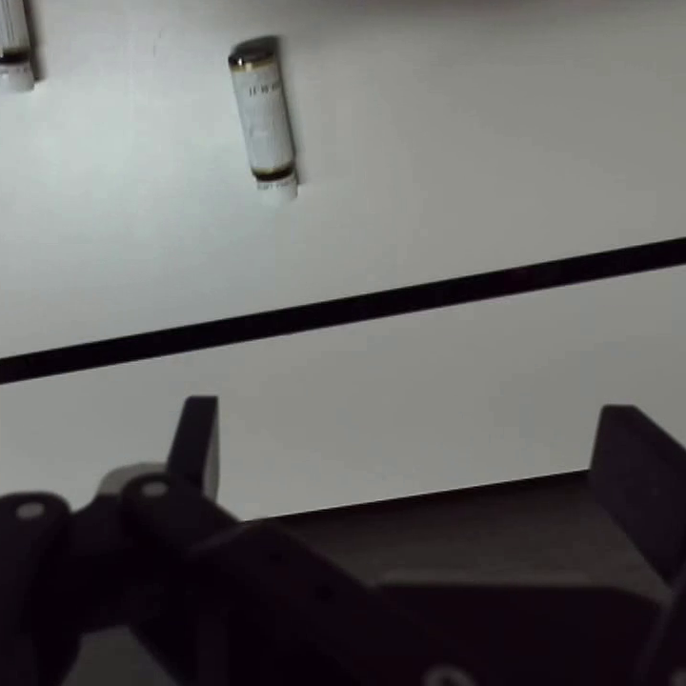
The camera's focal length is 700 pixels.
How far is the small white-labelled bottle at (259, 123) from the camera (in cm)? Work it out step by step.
Actual span: about 2.4 cm
Edges: (242, 127), (288, 118)
Span in the image = sqrt((288 - 242)^2 + (127 - 118)^2) = 47 px
Depth = focal length * actual span / span in the image = 700 * 2.4 / 47 = 35.7 cm
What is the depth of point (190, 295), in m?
0.430
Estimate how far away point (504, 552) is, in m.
0.503
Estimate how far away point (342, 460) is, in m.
0.503
